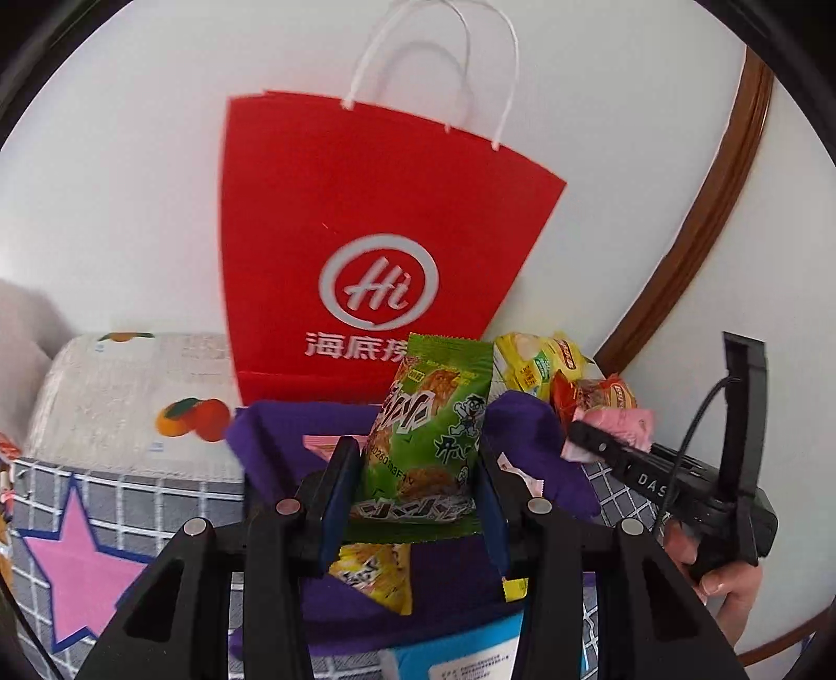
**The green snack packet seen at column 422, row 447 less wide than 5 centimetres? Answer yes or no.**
Yes.

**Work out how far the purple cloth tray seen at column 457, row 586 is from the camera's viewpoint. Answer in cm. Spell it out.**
Twenty-three centimetres.

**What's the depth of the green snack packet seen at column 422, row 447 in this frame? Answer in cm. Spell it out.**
Nine centimetres.

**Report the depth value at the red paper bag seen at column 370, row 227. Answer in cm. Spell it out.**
Nineteen centimetres.

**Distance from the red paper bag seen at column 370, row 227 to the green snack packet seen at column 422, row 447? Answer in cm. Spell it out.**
Fifteen centimetres.

